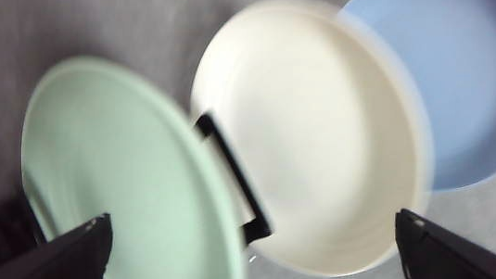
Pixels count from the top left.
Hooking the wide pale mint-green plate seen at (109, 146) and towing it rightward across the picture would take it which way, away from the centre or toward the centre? Toward the centre.
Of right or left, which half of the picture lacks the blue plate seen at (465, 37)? Left.
